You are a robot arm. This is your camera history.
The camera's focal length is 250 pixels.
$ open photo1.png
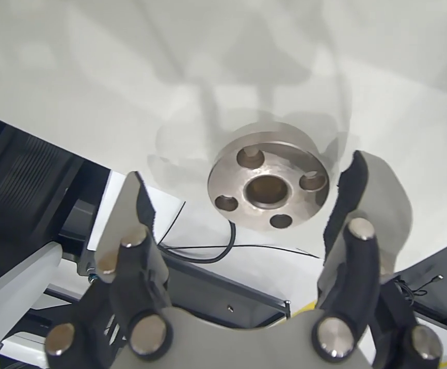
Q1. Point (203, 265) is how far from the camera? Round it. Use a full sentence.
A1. The distance from the camera to point (203, 265) is 122 cm.

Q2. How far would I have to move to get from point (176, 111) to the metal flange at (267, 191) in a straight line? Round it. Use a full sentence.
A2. The actual distance between point (176, 111) and the metal flange at (267, 191) is close to 6 cm.

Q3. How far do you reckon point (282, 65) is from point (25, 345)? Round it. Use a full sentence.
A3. Taking depth into account, point (282, 65) and point (25, 345) are 176 cm apart.

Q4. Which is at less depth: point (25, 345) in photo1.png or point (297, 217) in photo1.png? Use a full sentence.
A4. Checking point (25, 345) in photo1.png against point (297, 217) in photo1.png, the one with less depth is point (297, 217) in photo1.png.

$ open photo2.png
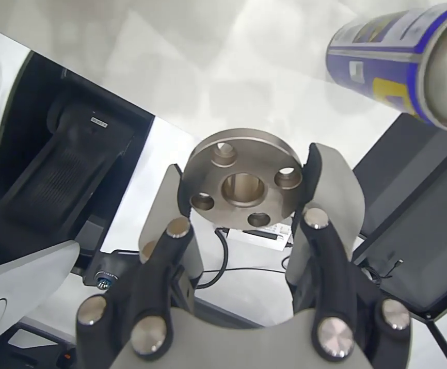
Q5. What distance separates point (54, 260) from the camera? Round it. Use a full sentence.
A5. Point (54, 260) appears at a camera distance of 52 cm.

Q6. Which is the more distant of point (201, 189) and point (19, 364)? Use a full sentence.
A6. Of point (201, 189) and point (19, 364), the camera is farther from point (19, 364).

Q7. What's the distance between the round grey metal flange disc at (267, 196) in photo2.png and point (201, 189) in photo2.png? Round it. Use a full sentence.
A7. The Euclidean distance from the round grey metal flange disc at (267, 196) in photo2.png to point (201, 189) in photo2.png measures 3 cm.

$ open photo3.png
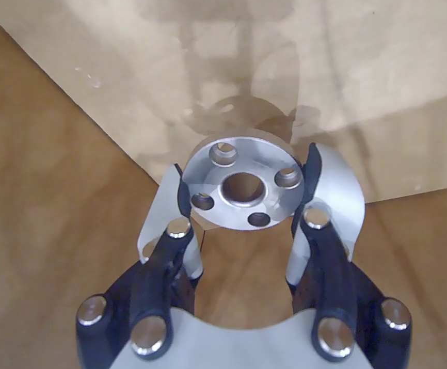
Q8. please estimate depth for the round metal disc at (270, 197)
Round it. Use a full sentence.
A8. In this image, the depth of the round metal disc at (270, 197) is roughly 11 cm.

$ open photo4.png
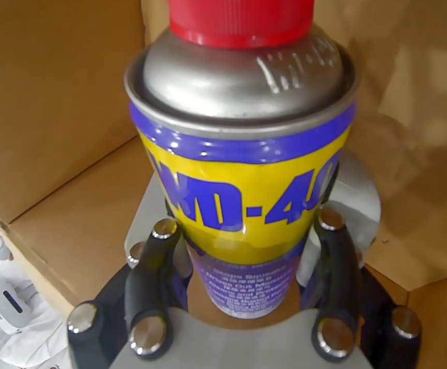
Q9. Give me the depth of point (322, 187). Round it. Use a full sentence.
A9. The photo places point (322, 187) at a depth of 8 cm.

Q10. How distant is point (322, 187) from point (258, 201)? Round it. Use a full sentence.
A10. The distance of point (258, 201) from point (322, 187) is about 2 cm.

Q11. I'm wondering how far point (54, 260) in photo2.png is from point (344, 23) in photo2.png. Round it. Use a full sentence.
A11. distance from point (344, 23) in photo2.png to point (54, 260) in photo2.png is roughly 62 cm

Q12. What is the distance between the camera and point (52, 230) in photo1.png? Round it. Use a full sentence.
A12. The camera is separated from point (52, 230) in photo1.png by 54 cm.

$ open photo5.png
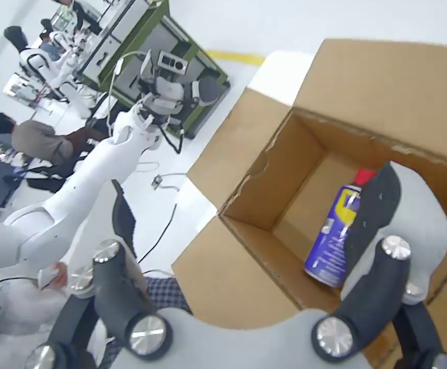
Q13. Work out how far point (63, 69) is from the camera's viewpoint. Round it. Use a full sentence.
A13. The z-distance from the camera to point (63, 69) is 255 cm.

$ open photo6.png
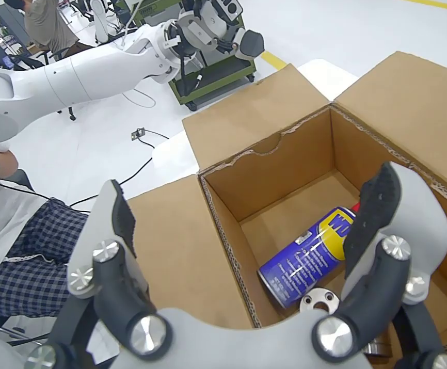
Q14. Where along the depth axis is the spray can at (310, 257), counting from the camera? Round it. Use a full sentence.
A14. Along the camera's viewing axis, the spray can at (310, 257) is 34 cm out.

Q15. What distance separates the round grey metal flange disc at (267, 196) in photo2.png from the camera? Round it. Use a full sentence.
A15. Seen from the camera, the round grey metal flange disc at (267, 196) in photo2.png lies at a depth of 12 cm.

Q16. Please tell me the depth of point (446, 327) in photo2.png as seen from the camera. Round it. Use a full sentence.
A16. The estimated depth of point (446, 327) in photo2.png from the camera is 135 cm.

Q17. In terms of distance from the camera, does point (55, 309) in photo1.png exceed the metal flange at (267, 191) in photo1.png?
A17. Yes

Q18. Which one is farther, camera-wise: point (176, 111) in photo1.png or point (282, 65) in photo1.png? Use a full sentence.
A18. Of point (176, 111) in photo1.png and point (282, 65) in photo1.png, the more remote from the camera is point (176, 111) in photo1.png.

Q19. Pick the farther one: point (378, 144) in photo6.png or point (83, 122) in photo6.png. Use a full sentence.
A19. Of point (378, 144) in photo6.png and point (83, 122) in photo6.png, the more distant from the viewpoint is point (83, 122) in photo6.png.

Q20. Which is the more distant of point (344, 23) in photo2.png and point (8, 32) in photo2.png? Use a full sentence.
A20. Of point (344, 23) in photo2.png and point (8, 32) in photo2.png, the more remote from the camera is point (8, 32) in photo2.png.

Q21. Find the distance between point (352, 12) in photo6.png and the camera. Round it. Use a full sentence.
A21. The camera sees point (352, 12) in photo6.png at a depth of 206 cm.

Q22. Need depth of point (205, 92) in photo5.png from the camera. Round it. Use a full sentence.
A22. From where the picture was taken, point (205, 92) in photo5.png is about 47 cm away.

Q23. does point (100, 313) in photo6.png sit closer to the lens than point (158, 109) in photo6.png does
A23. Yes

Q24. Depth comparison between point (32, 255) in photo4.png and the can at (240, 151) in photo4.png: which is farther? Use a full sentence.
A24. Of point (32, 255) in photo4.png and the can at (240, 151) in photo4.png, the more distant from the viewpoint is point (32, 255) in photo4.png.

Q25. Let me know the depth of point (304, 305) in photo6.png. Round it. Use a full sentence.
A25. The range from the camera to point (304, 305) in photo6.png is 34 cm.

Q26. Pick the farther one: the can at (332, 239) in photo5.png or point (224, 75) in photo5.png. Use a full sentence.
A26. In terms of distance to the camera, between the can at (332, 239) in photo5.png and point (224, 75) in photo5.png the larger belongs to point (224, 75) in photo5.png.

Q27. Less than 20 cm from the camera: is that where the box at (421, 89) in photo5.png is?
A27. No

